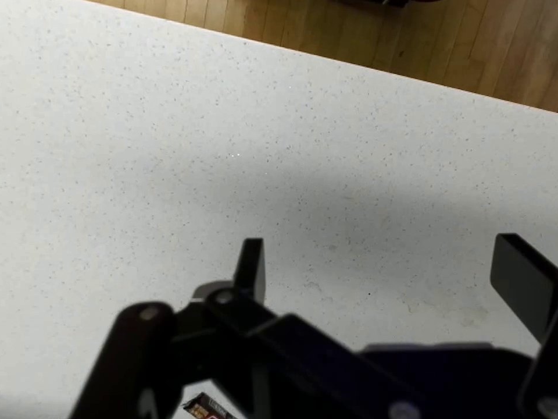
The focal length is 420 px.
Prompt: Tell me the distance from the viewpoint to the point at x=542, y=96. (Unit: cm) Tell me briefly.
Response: From the viewpoint of this photo, the point at x=542, y=96 is 135.0cm away.

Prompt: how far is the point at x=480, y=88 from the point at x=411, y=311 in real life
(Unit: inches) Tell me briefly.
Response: The Euclidean distance from the point at x=411, y=311 to the point at x=480, y=88 measures 40.2in.

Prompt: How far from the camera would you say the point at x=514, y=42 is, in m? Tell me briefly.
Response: The distance from the camera to the point at x=514, y=42 is 1.291m.

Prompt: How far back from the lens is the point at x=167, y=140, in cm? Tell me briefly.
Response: The camera is separated from the point at x=167, y=140 by 51.9cm.

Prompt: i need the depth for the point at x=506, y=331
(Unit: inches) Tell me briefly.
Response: The point at x=506, y=331 lies at roughly 24.3in from the camera.

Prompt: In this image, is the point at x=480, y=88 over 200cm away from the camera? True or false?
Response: False.

